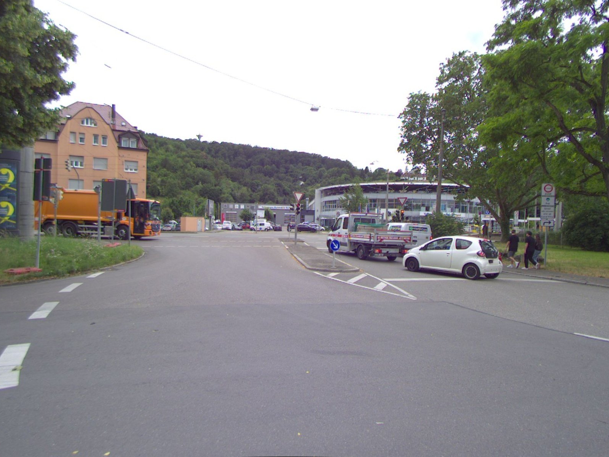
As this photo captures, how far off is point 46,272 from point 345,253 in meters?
13.8

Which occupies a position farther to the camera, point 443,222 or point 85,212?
point 443,222

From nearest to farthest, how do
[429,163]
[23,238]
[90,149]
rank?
[23,238]
[429,163]
[90,149]

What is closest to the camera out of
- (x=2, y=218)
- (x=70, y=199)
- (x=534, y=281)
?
(x=534, y=281)

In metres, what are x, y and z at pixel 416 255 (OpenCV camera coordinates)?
(4.31, 1.02, 14.67)

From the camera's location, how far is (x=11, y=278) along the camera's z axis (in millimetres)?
9702

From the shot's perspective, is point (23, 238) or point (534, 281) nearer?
point (534, 281)

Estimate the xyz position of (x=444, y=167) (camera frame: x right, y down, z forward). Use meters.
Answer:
(14.28, -5.96, 38.91)

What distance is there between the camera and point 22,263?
38.0 feet

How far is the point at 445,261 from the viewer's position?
542 inches

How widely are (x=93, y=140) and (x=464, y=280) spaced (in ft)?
181

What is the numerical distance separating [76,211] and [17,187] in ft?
32.6

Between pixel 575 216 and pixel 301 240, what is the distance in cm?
2599

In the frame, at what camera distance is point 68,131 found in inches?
2001

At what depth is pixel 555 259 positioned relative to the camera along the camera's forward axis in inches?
756

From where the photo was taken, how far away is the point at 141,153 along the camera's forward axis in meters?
54.9

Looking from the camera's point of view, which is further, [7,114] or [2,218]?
[2,218]

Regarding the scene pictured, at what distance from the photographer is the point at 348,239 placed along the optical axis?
2053cm

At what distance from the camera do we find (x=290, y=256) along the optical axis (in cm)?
1709

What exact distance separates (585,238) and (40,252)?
40695 millimetres

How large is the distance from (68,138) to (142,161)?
9.84m

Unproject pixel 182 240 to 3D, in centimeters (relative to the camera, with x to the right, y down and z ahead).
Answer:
(-812, 76, 2472)

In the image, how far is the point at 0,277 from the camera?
960 cm
